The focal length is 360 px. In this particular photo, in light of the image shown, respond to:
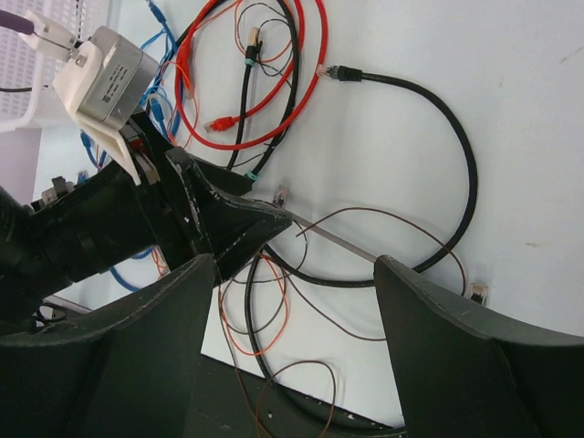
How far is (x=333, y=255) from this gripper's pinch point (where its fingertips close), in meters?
0.193

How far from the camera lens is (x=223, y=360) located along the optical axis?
1.315ft

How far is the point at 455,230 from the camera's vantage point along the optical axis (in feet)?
0.927

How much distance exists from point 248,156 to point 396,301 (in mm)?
317

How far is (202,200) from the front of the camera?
8.49 inches

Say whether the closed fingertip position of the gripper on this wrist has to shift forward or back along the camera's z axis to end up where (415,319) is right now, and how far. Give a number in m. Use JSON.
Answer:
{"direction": "back", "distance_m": 0.051}

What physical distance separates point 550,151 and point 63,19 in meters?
0.646

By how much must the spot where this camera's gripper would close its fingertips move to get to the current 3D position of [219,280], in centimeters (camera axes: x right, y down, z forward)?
(-5.2, 2.4, 9.7)

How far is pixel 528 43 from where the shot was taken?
0.265 metres

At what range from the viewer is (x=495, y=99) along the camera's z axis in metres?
0.275

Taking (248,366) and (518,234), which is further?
(248,366)

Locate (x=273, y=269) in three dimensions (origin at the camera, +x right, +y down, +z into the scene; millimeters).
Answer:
(-23, 50, 369)

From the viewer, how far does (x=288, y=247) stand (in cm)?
36.6

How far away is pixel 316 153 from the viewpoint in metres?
0.358

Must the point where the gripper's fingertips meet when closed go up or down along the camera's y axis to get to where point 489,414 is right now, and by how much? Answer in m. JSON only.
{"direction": "down", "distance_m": 0.019}

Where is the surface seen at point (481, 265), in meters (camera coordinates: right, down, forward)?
(0.142, 0.034, 0.271)

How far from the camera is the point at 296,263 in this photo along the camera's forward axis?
35.9 cm

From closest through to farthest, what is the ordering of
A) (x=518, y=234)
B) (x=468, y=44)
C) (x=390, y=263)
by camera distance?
1. (x=390, y=263)
2. (x=518, y=234)
3. (x=468, y=44)

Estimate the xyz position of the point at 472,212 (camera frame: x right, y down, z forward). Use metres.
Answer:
(0.136, -0.007, 0.274)

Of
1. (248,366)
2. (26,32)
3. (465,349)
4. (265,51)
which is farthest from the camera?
(265,51)

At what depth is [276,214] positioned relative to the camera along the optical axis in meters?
0.272

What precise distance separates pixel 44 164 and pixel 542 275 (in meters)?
0.809

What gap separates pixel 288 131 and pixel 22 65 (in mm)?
622

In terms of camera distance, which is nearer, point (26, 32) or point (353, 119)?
point (26, 32)

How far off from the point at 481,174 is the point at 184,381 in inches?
10.17

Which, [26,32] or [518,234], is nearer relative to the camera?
[26,32]

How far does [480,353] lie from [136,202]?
0.651 ft
